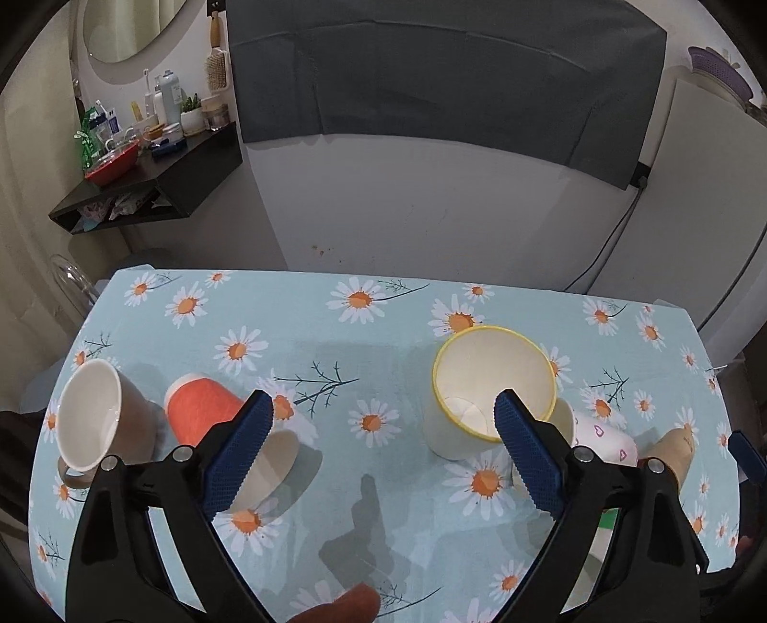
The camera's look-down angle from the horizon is 50 degrees.
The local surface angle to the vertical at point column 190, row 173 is 2 degrees.
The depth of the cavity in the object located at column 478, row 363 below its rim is 86 mm.
